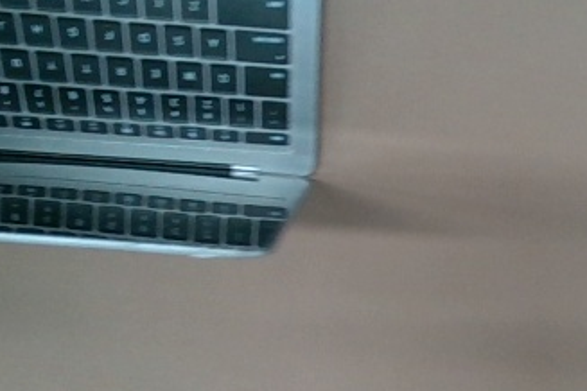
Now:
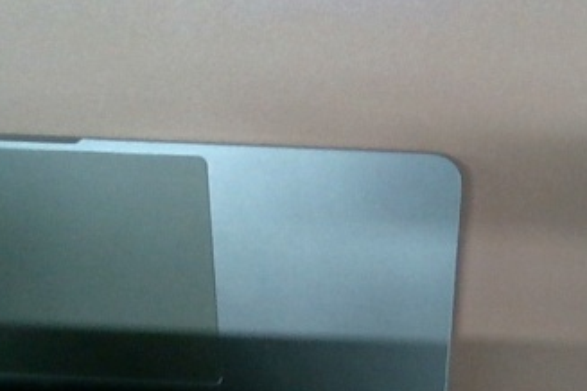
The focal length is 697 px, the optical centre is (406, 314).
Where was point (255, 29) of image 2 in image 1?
out of view
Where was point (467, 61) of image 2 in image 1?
out of view
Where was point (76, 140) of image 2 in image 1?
out of view
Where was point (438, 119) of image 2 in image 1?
out of view
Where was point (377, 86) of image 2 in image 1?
out of view
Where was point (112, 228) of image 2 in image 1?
out of view
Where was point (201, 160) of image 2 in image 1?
out of view
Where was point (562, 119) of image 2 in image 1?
out of view
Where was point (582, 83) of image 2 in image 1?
out of view
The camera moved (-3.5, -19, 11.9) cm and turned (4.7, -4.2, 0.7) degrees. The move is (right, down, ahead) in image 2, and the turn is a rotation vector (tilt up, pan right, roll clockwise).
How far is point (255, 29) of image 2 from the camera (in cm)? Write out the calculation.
Match in image 1: out of view, so can't triangulate
Depth ≈ 22.1 cm
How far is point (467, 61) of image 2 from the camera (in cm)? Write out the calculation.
Match in image 1: out of view, so can't triangulate
Depth ≈ 22.5 cm
